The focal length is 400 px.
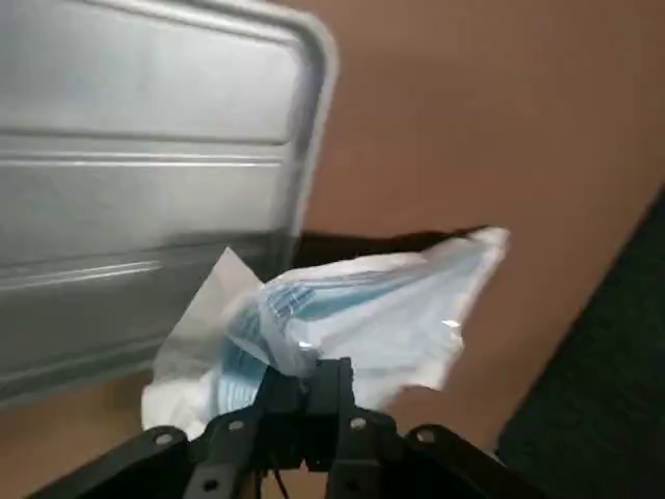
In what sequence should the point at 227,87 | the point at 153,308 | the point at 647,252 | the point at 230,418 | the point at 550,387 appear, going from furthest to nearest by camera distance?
the point at 550,387, the point at 647,252, the point at 153,308, the point at 227,87, the point at 230,418

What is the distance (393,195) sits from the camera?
0.22 meters

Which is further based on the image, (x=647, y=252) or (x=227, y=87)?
(x=647, y=252)

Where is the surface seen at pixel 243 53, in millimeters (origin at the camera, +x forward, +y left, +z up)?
(135, 31, 68)

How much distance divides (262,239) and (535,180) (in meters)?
0.23

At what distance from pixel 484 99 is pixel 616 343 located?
0.54 meters

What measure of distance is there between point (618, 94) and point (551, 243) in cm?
13.9

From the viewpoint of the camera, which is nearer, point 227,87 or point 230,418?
point 230,418

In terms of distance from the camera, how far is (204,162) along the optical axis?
0.483 feet

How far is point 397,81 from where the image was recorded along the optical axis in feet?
0.59

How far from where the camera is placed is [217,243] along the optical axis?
0.17 meters

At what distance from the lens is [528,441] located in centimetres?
70.7

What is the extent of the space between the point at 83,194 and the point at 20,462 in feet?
0.42

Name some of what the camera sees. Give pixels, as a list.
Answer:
- wrapped new mask [343, 317]

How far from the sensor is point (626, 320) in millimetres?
572

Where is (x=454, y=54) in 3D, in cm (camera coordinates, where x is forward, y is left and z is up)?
(19.2, -5.7, 9.6)

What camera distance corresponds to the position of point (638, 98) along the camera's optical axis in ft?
1.08

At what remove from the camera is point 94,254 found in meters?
0.14
